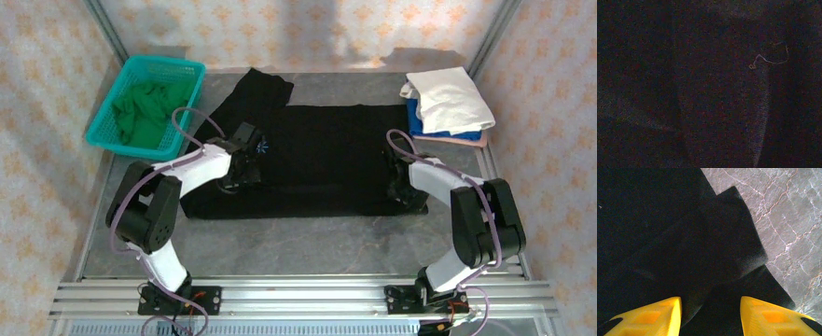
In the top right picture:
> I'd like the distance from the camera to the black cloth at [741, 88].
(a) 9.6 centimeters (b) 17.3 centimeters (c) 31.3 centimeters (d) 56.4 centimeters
(a) 9.6 centimeters
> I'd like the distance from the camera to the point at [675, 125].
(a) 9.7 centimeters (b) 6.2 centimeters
(a) 9.7 centimeters
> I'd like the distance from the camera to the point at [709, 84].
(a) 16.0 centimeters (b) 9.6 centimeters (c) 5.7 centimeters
(b) 9.6 centimeters
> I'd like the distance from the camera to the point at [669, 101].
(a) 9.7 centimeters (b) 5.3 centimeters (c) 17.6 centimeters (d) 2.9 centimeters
(a) 9.7 centimeters
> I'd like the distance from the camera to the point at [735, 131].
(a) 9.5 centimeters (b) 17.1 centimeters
(a) 9.5 centimeters
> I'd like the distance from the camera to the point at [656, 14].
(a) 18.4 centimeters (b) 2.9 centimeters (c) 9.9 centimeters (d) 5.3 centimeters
(c) 9.9 centimeters
